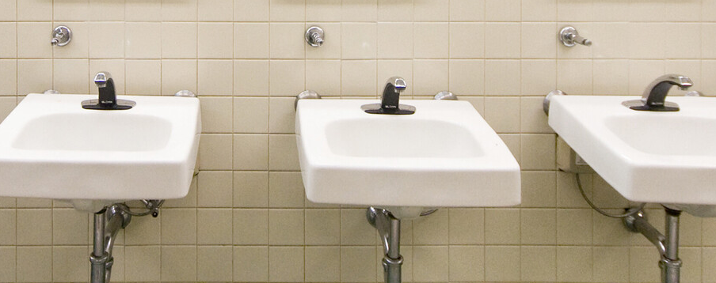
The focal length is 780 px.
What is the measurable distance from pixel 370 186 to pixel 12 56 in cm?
104

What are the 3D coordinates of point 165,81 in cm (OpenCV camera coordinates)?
(-50, -15, 195)

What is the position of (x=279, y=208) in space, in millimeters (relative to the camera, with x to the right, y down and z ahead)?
(-211, 175, 2060)

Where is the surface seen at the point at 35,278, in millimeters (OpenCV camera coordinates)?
(-856, 366, 2006)

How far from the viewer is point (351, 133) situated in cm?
183

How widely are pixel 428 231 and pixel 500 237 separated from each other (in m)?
0.19

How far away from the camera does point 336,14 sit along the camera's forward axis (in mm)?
1978

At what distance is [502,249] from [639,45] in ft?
2.08

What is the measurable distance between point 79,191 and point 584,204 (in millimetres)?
1336

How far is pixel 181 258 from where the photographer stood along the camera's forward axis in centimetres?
205

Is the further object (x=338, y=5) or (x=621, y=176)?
(x=338, y=5)

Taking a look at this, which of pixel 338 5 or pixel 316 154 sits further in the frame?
pixel 338 5

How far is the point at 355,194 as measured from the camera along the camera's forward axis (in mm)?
1471

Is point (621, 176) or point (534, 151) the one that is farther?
point (534, 151)

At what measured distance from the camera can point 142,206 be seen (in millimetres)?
1988

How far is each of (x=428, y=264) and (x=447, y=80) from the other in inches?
19.4

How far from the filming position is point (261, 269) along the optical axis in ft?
6.83

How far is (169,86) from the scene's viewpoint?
1.96 metres

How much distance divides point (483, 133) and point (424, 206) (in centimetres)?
31

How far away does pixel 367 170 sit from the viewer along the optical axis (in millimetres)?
1458

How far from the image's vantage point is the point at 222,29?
76.7 inches
